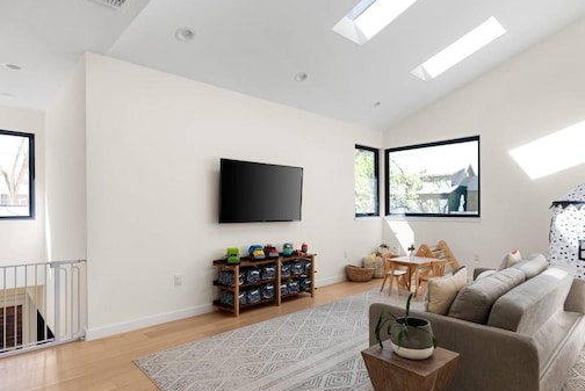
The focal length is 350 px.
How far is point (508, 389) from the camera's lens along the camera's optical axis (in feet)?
6.02

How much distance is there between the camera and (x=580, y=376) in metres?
2.60

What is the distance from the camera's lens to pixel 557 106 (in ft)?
15.9

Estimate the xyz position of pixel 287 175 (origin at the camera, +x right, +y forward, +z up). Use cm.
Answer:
(-8, 510, 28)

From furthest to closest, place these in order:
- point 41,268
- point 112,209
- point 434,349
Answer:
point 41,268 → point 112,209 → point 434,349

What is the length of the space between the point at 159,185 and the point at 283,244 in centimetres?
197

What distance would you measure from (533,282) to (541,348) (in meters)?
0.47

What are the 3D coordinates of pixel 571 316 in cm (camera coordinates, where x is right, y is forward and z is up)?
(232, 285, -100)

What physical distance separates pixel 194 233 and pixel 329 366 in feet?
7.32

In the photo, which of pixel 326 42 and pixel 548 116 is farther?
pixel 548 116

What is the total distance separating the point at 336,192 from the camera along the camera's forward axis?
599 cm

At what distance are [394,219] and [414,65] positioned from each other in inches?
113

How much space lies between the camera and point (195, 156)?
14.0 feet

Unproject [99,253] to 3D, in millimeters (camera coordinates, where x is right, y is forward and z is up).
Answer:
(-1935, 3529, -585)

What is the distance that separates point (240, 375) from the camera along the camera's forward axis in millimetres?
2689

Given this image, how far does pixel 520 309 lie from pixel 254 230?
135 inches

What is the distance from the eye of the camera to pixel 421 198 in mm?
6374

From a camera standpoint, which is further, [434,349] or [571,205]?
[571,205]

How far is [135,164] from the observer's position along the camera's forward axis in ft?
12.5

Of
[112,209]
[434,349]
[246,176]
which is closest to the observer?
[434,349]

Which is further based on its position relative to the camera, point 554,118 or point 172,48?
point 554,118

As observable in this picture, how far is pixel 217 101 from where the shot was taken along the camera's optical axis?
14.8ft

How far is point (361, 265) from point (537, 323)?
4180mm
